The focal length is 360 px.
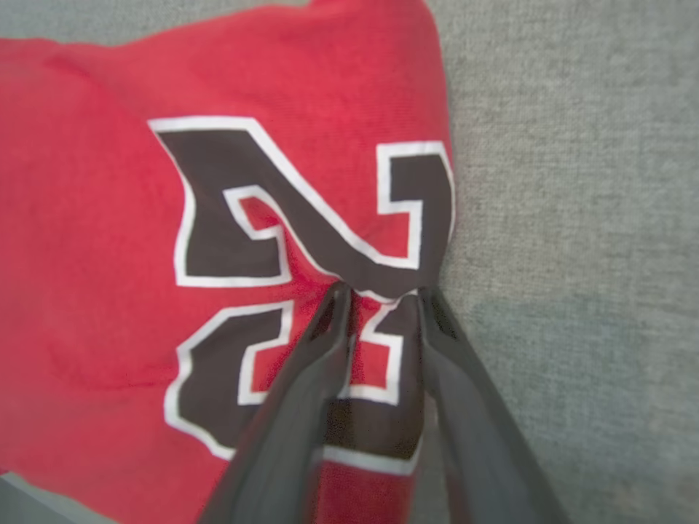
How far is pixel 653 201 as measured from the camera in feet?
0.23

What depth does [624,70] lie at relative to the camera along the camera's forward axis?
0.07 m

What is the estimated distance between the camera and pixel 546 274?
0.257ft

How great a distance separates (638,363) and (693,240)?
2.8cm

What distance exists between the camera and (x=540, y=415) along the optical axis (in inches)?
3.10

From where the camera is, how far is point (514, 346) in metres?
0.08

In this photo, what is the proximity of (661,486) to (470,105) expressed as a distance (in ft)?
0.31

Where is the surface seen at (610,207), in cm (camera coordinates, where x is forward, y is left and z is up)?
(7.4, -5.6, 1.2)

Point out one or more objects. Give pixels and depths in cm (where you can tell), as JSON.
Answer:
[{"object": "gray cushion", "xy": [632, 217], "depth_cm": 7.2}, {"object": "garment", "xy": [86, 241]}, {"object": "big black number", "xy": [311, 212]}]

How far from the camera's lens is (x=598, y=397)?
7.4 centimetres

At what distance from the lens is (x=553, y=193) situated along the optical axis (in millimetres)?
78

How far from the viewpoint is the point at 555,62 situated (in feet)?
0.26

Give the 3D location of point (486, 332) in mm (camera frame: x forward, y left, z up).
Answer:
(83, -32, -17)

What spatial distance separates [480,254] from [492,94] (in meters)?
0.04
